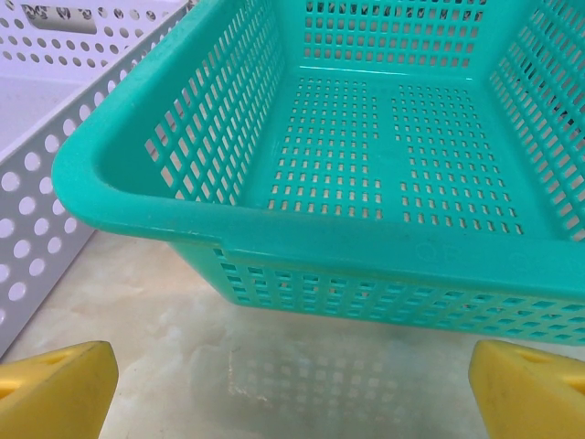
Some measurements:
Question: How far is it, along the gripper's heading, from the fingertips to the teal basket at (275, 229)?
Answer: 1.4 centimetres.

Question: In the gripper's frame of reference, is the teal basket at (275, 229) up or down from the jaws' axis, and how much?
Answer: Up: 3.1 centimetres.

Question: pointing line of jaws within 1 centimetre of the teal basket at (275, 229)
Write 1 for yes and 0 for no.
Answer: 0

